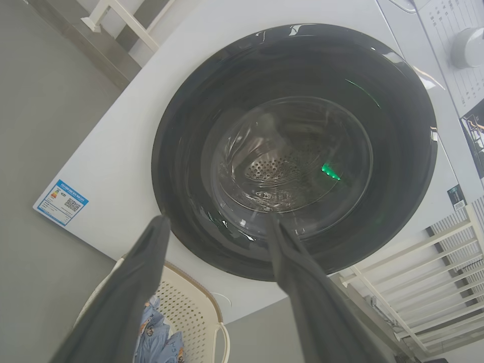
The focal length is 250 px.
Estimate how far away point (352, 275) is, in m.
1.79
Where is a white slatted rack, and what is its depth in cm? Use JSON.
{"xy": [430, 273], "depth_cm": 175.5}
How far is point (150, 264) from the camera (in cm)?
8.2
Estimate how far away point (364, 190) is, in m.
0.47
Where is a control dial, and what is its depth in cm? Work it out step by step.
Pixel: (471, 47)
Edges: (468, 27), (469, 67)
Apparent size = sqrt((469 - 468)^2 + (67 - 27)^2) = 40 px
Real size: about 5.5 cm
Depth = focal length * real size / apparent size = 250 * 5.5 / 40 = 34.4 cm
